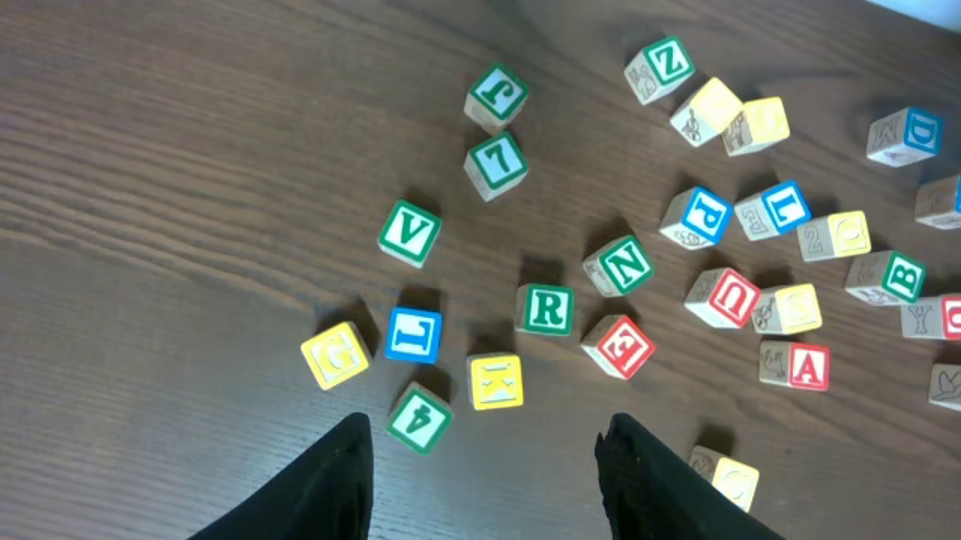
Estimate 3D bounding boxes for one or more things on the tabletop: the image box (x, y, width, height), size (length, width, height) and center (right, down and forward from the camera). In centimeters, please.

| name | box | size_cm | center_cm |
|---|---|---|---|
| green letter block | [515, 285, 59, 51] | [3.3, 3.0, 3.0] | [3.9, 2.6, 31.6] |
| red letter block | [581, 315, 75, 65] | [3.4, 3.2, 3.0] | [8.7, 5.0, 32.0] |
| green letter block | [464, 132, 65, 69] | [3.3, 3.2, 3.0] | [0.9, -6.5, 32.1] |
| green letter block | [464, 64, 65, 71] | [3.3, 3.2, 3.0] | [1.0, -11.0, 32.6] |
| green letter block | [583, 236, 72, 61] | [3.4, 3.3, 3.0] | [8.9, -0.1, 32.5] |
| green letter block | [625, 36, 70, 69] | [3.3, 3.3, 3.0] | [12.6, -14.0, 34.4] |
| yellow letter block | [670, 78, 72, 69] | [3.2, 3.1, 3.1] | [15.8, -11.1, 34.5] |
| yellow letter block | [724, 98, 66, 58] | [3.3, 3.2, 3.0] | [19.6, -10.1, 34.9] |

